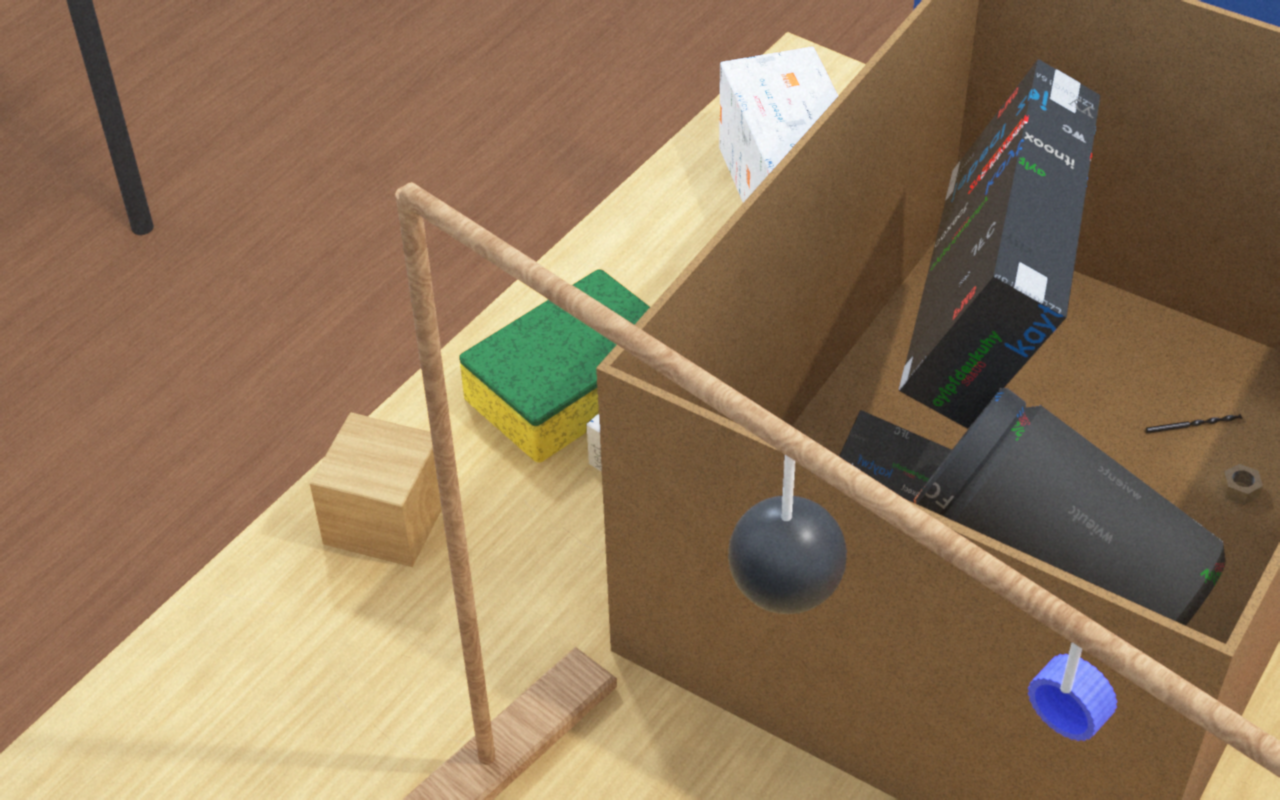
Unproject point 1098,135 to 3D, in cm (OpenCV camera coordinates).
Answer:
(27.0, -15.6, 114.8)

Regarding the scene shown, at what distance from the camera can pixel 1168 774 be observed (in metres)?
0.840

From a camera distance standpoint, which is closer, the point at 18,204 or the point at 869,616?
the point at 869,616

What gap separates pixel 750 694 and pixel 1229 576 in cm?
28.1

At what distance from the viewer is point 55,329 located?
2.329m

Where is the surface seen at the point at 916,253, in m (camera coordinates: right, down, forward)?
(0.174, -0.092, 1.225)

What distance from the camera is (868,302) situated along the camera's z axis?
1.179 metres

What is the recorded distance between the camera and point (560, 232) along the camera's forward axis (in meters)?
2.429

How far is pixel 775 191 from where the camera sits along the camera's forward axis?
3.192 feet

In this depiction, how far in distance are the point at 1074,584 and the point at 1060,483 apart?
106 mm

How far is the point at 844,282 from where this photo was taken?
1124 mm

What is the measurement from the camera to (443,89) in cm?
262.5

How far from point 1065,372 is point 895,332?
10.5 centimetres

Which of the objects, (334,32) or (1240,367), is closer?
(1240,367)

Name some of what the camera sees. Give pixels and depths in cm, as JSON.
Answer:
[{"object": "sponge", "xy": [545, 370], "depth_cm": 112.9}, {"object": "jar", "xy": [1074, 509], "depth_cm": 88.8}]

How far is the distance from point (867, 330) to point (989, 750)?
1.173 ft

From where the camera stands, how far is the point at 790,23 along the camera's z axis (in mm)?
2710

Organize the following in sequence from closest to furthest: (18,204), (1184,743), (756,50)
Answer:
(1184,743) → (18,204) → (756,50)
